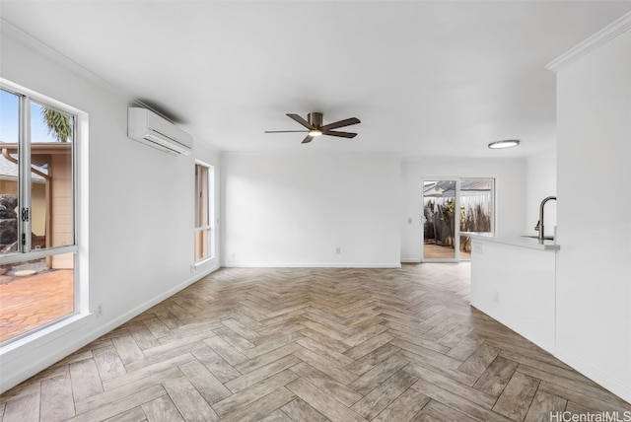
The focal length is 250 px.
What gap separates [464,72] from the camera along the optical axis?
228cm

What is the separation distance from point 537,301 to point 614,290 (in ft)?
2.29

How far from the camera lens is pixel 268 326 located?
2697mm

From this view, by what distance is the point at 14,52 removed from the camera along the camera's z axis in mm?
1779

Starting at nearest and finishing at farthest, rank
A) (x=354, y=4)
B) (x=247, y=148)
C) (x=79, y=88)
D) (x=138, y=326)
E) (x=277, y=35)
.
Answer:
(x=354, y=4) → (x=277, y=35) → (x=79, y=88) → (x=138, y=326) → (x=247, y=148)

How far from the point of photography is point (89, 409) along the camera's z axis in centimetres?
158

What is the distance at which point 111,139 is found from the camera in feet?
8.60

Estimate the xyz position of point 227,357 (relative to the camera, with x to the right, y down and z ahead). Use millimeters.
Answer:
(-755, 1253, 2139)

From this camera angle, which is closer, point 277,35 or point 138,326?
point 277,35

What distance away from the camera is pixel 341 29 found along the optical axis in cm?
174

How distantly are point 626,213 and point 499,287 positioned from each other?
150 cm

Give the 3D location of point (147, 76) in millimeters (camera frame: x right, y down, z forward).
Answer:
(-1604, -1284, 2385)

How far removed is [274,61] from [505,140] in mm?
4477

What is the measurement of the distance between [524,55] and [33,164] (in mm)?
4075

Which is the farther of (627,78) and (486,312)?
(486,312)

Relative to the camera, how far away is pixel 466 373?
1.93 metres

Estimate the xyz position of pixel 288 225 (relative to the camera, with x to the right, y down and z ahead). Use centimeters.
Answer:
(-60, 32, 554)

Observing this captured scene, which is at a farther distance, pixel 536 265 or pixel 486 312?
pixel 486 312

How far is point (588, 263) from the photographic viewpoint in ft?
6.18

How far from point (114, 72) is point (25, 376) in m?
2.55

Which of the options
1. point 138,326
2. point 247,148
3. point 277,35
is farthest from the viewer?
point 247,148

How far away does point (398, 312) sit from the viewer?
3123 millimetres

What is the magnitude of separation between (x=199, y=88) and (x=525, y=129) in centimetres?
466
